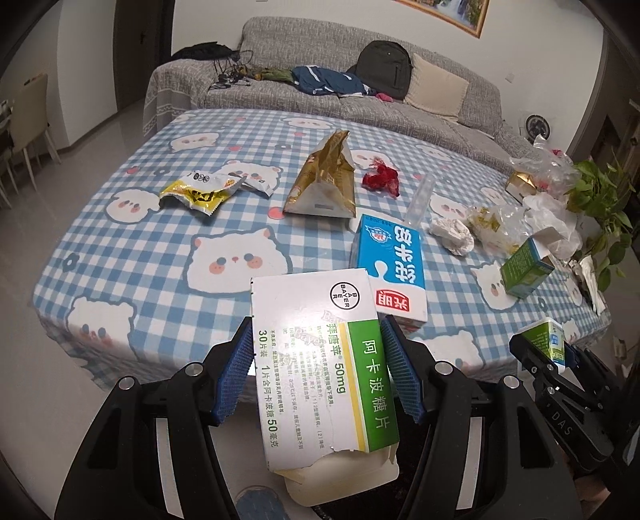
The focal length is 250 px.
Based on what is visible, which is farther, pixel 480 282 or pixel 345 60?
pixel 345 60

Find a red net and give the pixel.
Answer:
(382,178)

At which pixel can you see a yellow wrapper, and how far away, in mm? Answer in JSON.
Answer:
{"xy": [200, 192], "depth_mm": 258}

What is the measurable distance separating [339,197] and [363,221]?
39mm

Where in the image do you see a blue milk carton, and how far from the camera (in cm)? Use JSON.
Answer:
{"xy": [394, 264], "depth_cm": 21.2}

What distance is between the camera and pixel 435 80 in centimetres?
110.5

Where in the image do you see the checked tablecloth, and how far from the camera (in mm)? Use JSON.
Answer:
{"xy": [160, 248], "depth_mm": 226}

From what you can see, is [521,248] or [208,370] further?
[521,248]

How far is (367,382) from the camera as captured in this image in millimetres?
98

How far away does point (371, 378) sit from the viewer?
0.100m

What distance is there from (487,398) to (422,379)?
27 mm

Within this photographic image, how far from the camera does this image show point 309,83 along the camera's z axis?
935 mm

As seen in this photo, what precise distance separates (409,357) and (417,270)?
0.144 meters

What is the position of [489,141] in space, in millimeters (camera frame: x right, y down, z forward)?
(1179, -834, 1235)

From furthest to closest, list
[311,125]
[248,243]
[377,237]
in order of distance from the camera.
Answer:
1. [311,125]
2. [248,243]
3. [377,237]

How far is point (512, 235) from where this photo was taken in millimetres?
282

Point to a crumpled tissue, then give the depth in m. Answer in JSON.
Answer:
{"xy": [452, 234], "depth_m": 0.286}

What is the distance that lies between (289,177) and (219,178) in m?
0.103

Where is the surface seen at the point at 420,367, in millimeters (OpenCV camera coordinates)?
(36, 37, 76)

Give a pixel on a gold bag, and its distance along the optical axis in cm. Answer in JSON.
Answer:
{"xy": [324, 184], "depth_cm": 24.0}

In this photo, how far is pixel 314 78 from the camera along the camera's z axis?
3.234ft

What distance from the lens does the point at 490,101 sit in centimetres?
122.3

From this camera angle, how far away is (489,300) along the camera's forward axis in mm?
260
